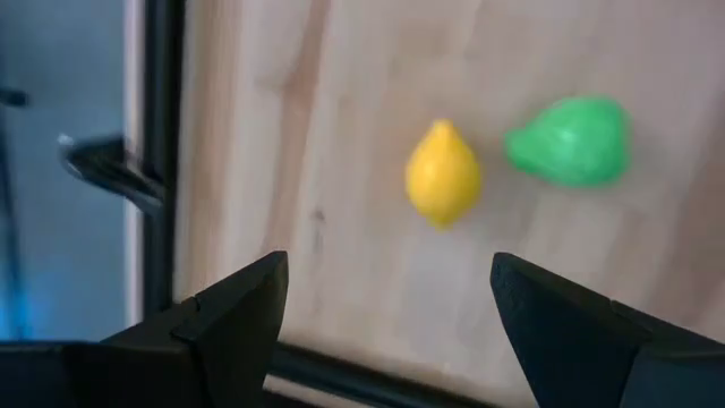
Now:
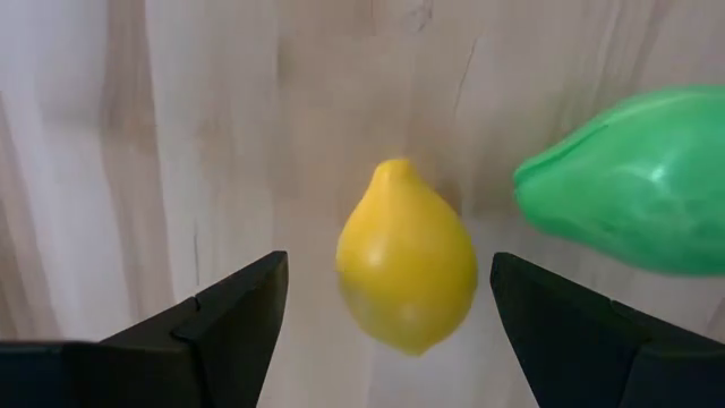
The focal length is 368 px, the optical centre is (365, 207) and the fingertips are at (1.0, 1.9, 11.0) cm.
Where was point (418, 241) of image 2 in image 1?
[454, 165]
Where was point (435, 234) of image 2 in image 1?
[463, 162]
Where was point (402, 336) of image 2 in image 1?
[437, 213]
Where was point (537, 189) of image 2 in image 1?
[518, 143]
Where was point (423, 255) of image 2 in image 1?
[455, 173]
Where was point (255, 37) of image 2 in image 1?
[380, 54]
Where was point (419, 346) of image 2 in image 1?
[445, 220]
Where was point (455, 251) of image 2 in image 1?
[472, 173]
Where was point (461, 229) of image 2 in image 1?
[476, 161]
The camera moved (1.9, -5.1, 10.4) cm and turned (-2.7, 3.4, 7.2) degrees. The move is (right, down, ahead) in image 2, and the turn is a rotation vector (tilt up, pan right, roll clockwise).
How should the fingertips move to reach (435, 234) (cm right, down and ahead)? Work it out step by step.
Match in image 1: (463, 162)
Lens distortion: small
Corrected for the turn = (463, 162) rotated by (2.7, -3.4, -7.2) degrees = (433, 135)
Disparity in y = 135 - 234 = -99 px
Pixels from centre = 135 - 207 = -72 px
Depth = (focal length · move down - pixels from centre · move ahead) / disparity = (368 · (-5.1) - (-72) · 10.4) / (-99) = (-1876.8 - (-748.8)) / (-99) = -1128 / (-99) = 11.4 cm
Right of the camera = (x - centre x) · depth / focal length = (435 - 365) · 11.4 / 368 = 2.2 cm
Down from the camera = (y - centre y) · depth / focal length = (234 - 207) · 11.4 / 368 = 0.8 cm
From the fingertips = (right, down, depth) - fingertips = (2.2, 0.8, 11.4) - (1.0, 1.9, 11.0) = (1.2, -1.1, 0.4) cm
Between the fingers? maybe
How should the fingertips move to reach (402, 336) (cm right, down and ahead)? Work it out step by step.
Match in image 1: (437, 213)
Lens distortion: small
Corrected for the turn = (437, 213) rotated by (2.7, -3.4, -7.2) degrees = (414, 188)
Disparity in y = 188 - 336 = -148 px
Pixels from centre = 188 - 207 = -19 px
Depth = (focal length · move down - pixels from centre · move ahead) / disparity = (368 · (-5.1) - (-19) · 10.4) / (-148) = (-1876.8 - (-197.6)) / (-148) = -1679.2 / (-148) = 11.3 cm
Right of the camera = (x - centre x) · depth / focal length = (402 - 365) · 11.3 / 368 = 1.1 cm
Down from the camera = (y - centre y) · depth / focal length = (336 - 207) · 11.3 / 368 = 4.0 cm
From the fingertips = (right, down, depth) - fingertips = (1.1, 4.0, 11.3) - (1.0, 1.9, 11.0) = (0.1, 2.1, 0.3) cm
Between the fingers? no
